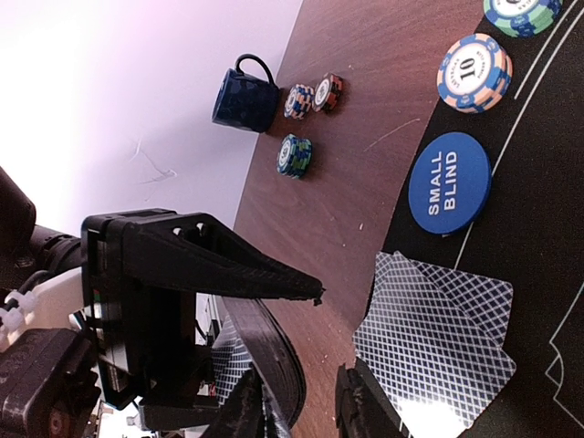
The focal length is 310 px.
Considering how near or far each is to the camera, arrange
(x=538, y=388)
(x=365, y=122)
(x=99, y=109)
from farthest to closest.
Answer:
(x=99, y=109)
(x=365, y=122)
(x=538, y=388)

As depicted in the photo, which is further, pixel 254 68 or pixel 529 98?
pixel 254 68

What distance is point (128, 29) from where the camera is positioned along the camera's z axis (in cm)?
44.0

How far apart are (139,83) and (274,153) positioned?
31.2 centimetres

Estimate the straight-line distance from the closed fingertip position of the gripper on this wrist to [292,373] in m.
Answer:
0.004

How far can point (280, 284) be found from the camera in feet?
0.387

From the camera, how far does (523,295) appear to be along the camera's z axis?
0.088 m

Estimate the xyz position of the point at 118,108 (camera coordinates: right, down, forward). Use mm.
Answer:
(-331, -201, 485)

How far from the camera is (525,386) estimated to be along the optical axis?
3.00 inches

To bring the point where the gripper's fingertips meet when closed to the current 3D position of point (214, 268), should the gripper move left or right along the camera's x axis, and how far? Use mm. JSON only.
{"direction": "left", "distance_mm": 32}

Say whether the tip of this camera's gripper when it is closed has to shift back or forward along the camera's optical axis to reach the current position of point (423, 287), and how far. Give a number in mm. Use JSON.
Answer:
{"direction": "forward", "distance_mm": 37}

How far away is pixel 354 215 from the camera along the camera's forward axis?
20.8 centimetres

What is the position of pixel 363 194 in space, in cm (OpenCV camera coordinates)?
(4.5, -1.5, 20.3)

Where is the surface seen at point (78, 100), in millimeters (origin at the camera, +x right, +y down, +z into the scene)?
(-409, -218, 454)

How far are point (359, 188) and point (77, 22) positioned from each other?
605 mm

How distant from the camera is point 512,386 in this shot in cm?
8.1

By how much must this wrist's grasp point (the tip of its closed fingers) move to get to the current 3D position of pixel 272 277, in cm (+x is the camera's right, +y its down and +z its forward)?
(-1.1, -3.1, 2.6)

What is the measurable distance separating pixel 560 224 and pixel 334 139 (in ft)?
0.654

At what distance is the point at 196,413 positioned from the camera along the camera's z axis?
0.117 m

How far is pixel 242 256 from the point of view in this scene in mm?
143

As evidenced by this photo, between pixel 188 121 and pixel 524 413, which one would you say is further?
pixel 188 121

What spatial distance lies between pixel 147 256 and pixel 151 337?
54mm

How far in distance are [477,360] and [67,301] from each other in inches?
6.91

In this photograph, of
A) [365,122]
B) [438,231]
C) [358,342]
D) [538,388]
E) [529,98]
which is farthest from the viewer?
[365,122]

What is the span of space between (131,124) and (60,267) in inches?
18.22

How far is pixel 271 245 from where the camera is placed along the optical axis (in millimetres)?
350

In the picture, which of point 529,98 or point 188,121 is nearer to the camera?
point 529,98
